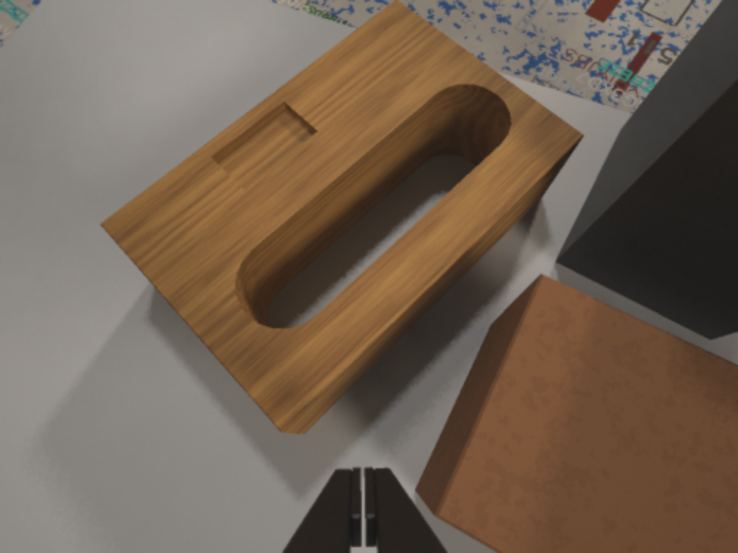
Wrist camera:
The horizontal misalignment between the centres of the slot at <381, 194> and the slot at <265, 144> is 4.7 centimeters.
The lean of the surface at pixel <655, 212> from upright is 0 degrees.
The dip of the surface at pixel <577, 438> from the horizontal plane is 0 degrees.
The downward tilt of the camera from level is 71 degrees.
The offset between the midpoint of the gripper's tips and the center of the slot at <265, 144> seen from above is 11.6 centimeters.
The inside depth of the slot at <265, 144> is 0.4 centimeters.
